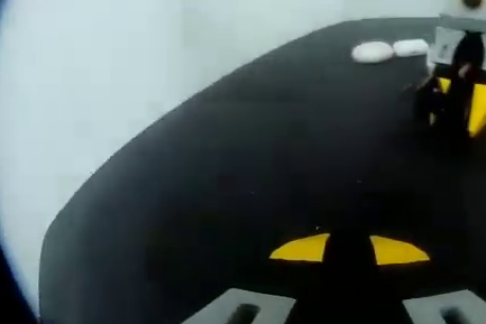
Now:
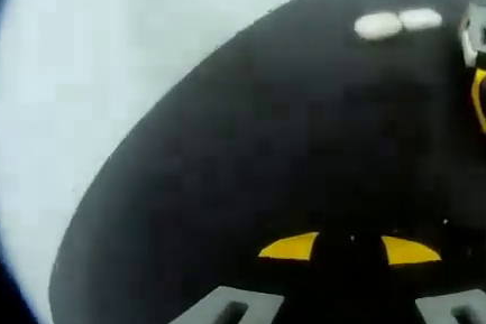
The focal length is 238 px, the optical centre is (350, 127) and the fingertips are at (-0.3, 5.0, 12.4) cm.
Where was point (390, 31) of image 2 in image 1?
[382, 56]
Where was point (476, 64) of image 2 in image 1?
[434, 74]
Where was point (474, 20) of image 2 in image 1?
[438, 39]
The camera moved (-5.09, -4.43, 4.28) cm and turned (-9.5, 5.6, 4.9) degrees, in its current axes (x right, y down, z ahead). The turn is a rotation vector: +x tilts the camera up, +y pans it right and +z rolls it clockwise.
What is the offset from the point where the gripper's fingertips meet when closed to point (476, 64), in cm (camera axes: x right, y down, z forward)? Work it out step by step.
Match in image 1: (434, 74)
Lens distortion: too large to triangulate
Depth ~ 17.0 cm
Right of the camera ~ 10.3 cm
Down from the camera ~ -5.1 cm
Offset = (right, down, depth) - fingertips = (10.3, -5.1, 17.0) - (-0.3, 5.0, 12.4) = (10.6, -10.1, 4.6) cm
Between the fingers? no
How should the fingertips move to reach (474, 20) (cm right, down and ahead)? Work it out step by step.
Match in image 1: (438, 39)
Lens distortion: too large to triangulate
Depth ~ 18.5 cm
Right of the camera ~ 11.6 cm
Down from the camera ~ -10.0 cm
Offset = (right, down, depth) - fingertips = (11.6, -10.0, 18.5) - (-0.3, 5.0, 12.4) = (11.9, -15.0, 6.1) cm
Between the fingers? no
